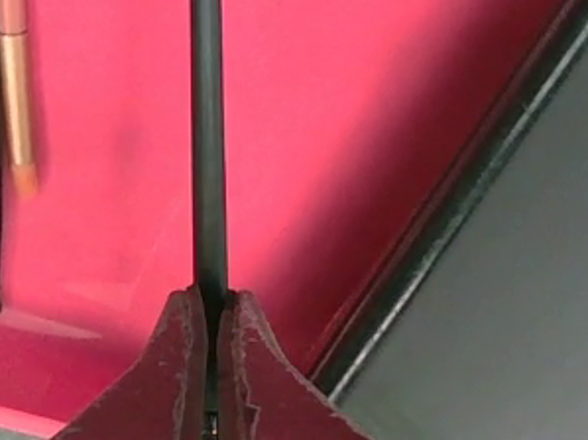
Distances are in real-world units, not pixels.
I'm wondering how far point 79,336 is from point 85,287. 1.4 centimeters
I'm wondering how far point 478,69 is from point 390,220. 4.0 centimeters
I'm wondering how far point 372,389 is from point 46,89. 9.9 centimeters
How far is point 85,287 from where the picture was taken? 21.0 centimeters
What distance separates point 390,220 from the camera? 20.3 centimeters
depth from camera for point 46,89 18.1 centimeters
